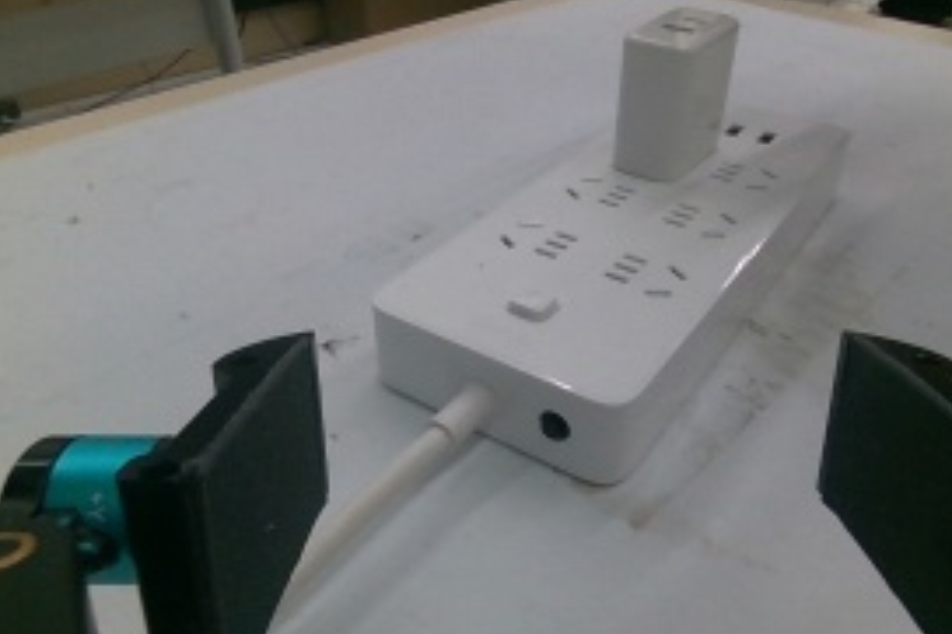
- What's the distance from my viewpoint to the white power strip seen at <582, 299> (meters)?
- I'd say 0.224 meters.
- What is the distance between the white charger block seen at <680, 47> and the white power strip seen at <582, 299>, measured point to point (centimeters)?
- My estimate is 9.8 centimeters.
